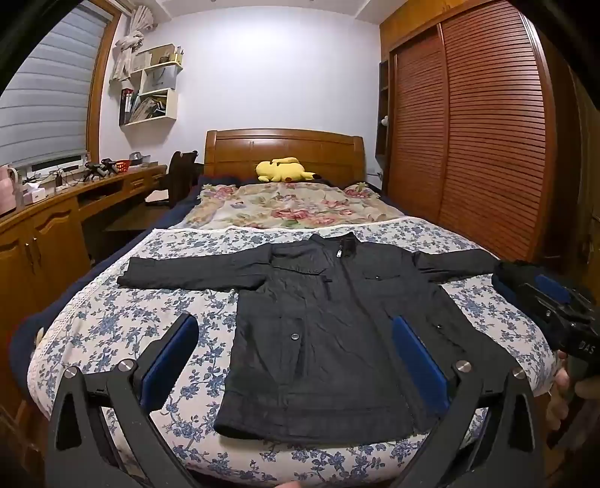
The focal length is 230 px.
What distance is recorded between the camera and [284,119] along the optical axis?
180.8cm

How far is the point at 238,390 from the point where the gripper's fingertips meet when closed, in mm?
179

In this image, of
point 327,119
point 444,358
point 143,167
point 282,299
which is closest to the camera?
point 444,358

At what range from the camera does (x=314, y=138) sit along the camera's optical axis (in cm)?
184.4

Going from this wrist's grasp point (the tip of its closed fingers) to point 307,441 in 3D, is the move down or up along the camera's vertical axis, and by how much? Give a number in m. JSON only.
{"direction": "down", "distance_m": 0.172}

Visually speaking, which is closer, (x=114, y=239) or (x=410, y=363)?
(x=410, y=363)

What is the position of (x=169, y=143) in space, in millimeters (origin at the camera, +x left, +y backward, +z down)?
(1145, -1741, -1011)

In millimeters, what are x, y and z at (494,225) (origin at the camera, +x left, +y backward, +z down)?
(-848, -712, -123)

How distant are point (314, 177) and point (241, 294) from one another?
1.391 metres

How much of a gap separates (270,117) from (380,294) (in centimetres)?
185.3

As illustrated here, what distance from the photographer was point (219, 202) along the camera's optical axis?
129.5cm

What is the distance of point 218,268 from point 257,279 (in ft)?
0.383

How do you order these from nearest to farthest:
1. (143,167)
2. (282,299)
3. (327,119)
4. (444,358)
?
(444,358), (282,299), (143,167), (327,119)

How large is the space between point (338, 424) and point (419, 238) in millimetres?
783

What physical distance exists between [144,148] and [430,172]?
234.5 centimetres

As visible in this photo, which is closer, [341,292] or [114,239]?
[341,292]

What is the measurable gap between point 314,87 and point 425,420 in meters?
2.268

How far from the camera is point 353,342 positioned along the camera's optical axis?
361mm

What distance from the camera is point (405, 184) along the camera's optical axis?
143.4 cm

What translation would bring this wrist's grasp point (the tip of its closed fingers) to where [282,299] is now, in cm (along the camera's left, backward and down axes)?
(2.5, -35.1, 6.0)

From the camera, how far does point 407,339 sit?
95 mm

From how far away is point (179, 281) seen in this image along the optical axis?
20.19 inches

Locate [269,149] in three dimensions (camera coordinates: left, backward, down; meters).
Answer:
(0.209, -1.815, -0.873)

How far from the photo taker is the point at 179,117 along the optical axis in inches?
64.95

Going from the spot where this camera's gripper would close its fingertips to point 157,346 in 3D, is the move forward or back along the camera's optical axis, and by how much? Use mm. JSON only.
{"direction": "back", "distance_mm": 52}

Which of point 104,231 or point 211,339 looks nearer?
point 211,339

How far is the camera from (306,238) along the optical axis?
2.754 ft
